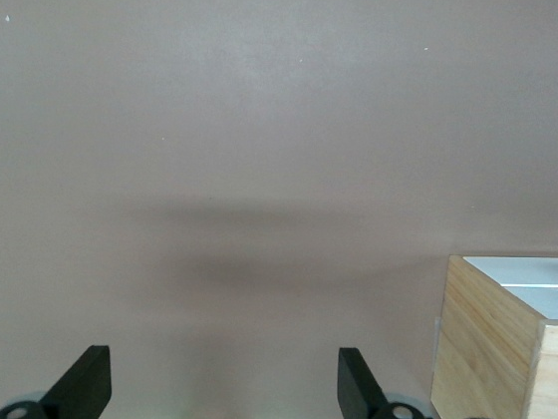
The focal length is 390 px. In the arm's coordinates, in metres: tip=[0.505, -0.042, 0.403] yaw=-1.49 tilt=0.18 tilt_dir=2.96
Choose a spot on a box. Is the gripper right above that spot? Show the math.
Box: pixel (486, 344)
Going straight down, the gripper lands at: (255, 180)
Error right in the image ≈ 0.285 m
Error up in the image ≈ -0.185 m
Image right, in the arm's axes = (cos(yaw), sin(yaw)) = (cos(-1.49), sin(-1.49)) = (0.081, -0.997)
Image up, in the arm's axes = (-sin(yaw), cos(yaw)) = (0.997, 0.081)
Move = error right × image right + error up × image up = 0.285 × (0.081, -0.997) + (-0.185) × (0.997, 0.081) = (-0.161, -0.299) m
Goal = tip + move = (0.505, -0.042) + (-0.161, -0.299) = (0.344, -0.341) m
Length of the move = √((-0.161)² + (-0.299)²) = 0.340 m
Lined up (within 0.02 m)? 0.340 ≥ 0.02, so no
